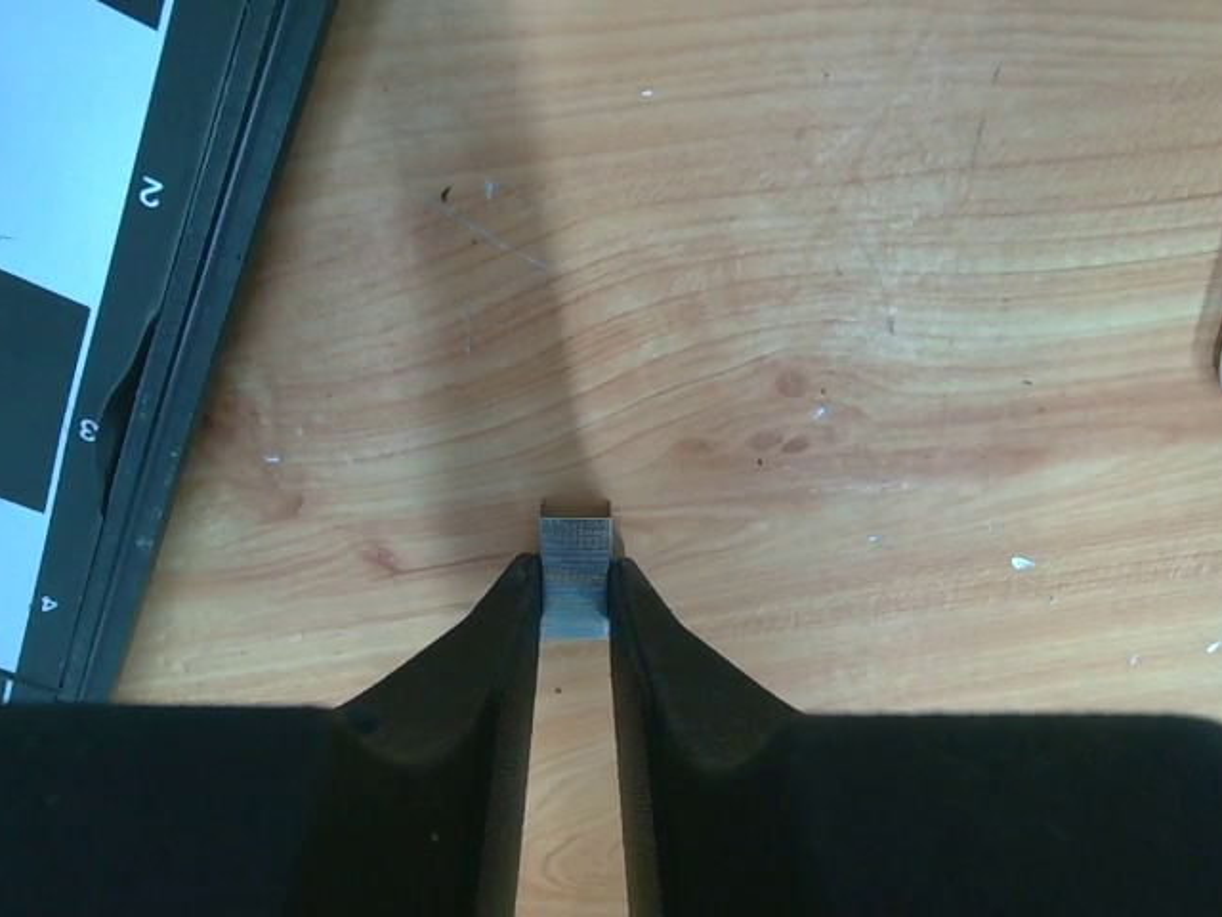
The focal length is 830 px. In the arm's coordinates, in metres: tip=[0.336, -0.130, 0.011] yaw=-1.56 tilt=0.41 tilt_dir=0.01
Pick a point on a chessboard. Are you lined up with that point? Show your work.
Chessboard: at (18, 151)
Where the gripper would land: (572, 569)
Gap right in the picture ~ -0.065 m
Gap up in the picture ~ 0.073 m
Picture right, in the arm's axes = (cos(yaw), sin(yaw)) = (cos(-1.56), sin(-1.56)) = (0.011, -1.000)
Picture up, in the arm's axes = (-sin(yaw), cos(yaw)) = (1.000, 0.011)
Move = gap right * picture right + gap up * picture up = -0.065 * (0.011, -1.000) + 0.073 * (1.000, 0.011) = (0.072, 0.066) m
New position = tip + move = (0.336, -0.130) + (0.072, 0.066) = (0.408, -0.064) m
Length of the move = sqrt(0.072**2 + 0.066**2) = 0.098 m
Lined up (within 0.02 m)? 0.098 >= 0.02, so no
